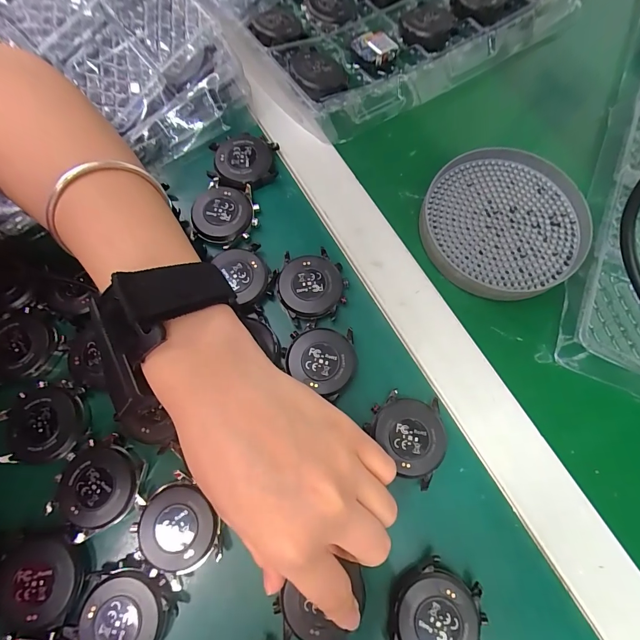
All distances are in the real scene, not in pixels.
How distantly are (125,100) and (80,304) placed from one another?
0.156 meters

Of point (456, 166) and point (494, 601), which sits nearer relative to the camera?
point (494, 601)

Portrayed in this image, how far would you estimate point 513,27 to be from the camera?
29.2cm

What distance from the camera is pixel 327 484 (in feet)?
0.471

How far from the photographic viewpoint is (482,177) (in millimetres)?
265

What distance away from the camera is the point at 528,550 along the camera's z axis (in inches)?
7.76

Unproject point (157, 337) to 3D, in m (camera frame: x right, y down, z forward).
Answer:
(-0.071, 0.008, 0.153)

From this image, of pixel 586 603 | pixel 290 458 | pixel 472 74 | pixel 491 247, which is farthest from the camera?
pixel 472 74

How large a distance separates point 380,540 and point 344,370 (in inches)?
3.58

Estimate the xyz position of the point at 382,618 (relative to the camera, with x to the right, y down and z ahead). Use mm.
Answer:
(34, 160, 187)

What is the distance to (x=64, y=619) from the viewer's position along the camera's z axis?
0.601 feet

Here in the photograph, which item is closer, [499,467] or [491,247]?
[499,467]

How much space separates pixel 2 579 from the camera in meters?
0.188

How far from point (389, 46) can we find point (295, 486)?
0.339 metres

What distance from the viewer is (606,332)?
0.774ft

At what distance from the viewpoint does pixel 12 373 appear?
22.1cm

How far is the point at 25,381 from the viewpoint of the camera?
223mm

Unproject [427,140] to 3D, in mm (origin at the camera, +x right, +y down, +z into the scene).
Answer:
(105, -176, 342)

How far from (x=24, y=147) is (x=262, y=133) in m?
0.157

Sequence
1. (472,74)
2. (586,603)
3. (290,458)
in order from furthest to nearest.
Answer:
(472,74)
(586,603)
(290,458)

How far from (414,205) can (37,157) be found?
0.234 metres

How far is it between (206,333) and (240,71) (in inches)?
8.39

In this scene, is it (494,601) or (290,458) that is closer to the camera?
(290,458)
